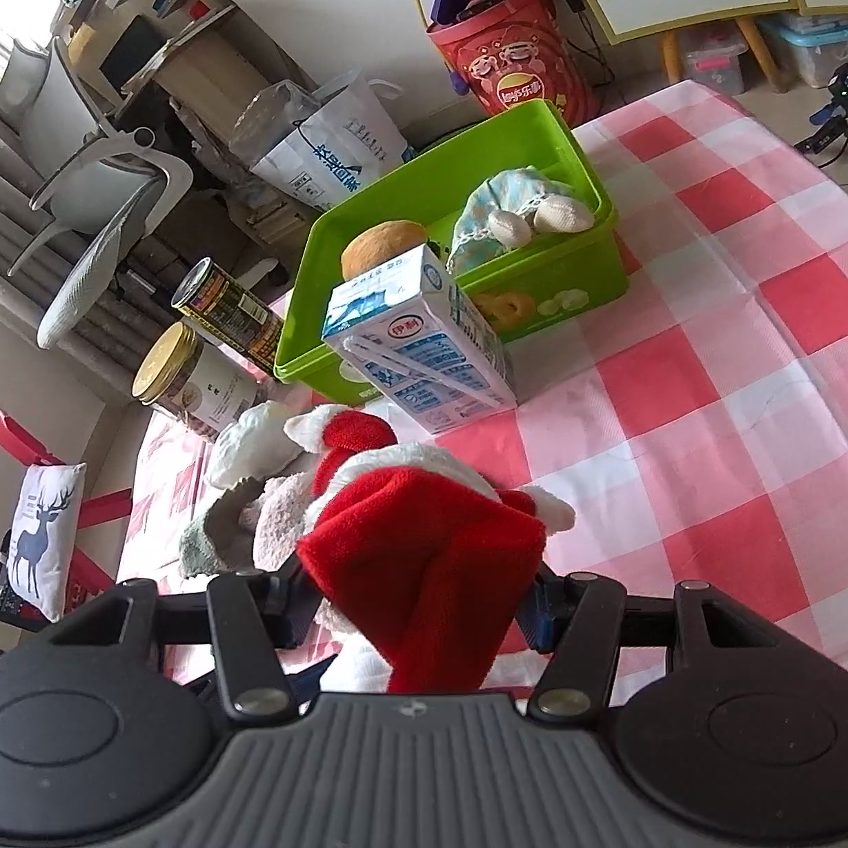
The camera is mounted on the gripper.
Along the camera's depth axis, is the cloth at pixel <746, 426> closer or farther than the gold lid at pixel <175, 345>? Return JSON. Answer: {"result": "closer"}
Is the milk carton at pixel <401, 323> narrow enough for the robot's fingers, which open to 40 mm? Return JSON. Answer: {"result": false}
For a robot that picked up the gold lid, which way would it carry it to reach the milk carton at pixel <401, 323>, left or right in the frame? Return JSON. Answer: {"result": "right"}
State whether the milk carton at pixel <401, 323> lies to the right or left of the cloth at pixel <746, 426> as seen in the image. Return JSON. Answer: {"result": "left"}
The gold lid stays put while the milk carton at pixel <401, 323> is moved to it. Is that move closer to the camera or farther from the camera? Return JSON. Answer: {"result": "farther"}
